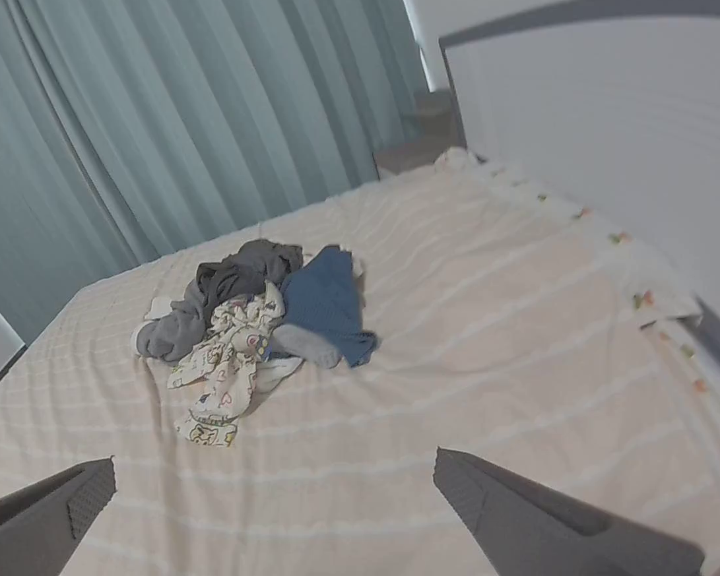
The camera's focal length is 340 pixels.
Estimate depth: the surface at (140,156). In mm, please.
Approximately 1375 millimeters
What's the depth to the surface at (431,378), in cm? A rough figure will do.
Approximately 48 centimeters
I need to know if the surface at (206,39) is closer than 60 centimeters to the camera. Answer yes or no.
No
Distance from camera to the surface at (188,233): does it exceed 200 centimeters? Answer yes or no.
No
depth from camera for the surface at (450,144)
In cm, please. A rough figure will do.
Approximately 138 centimeters
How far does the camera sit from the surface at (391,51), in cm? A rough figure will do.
Approximately 140 centimeters
